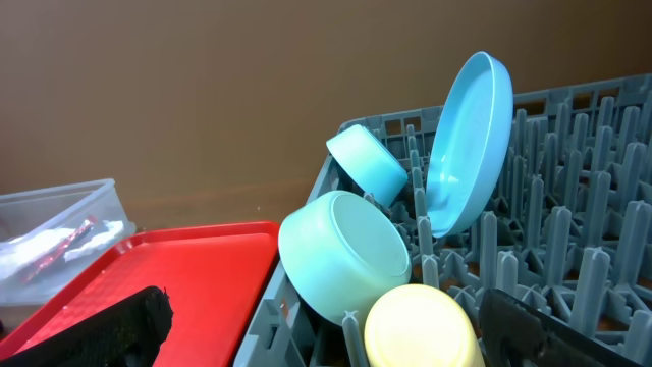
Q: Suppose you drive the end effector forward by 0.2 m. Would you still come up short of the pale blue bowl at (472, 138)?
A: yep
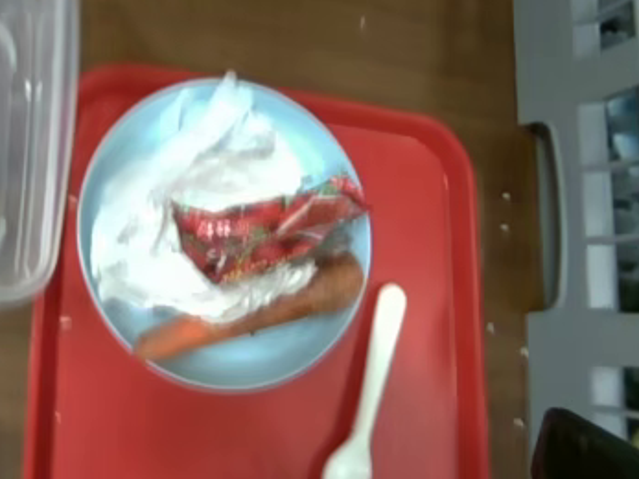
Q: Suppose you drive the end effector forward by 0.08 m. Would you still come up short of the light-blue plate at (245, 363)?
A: yep
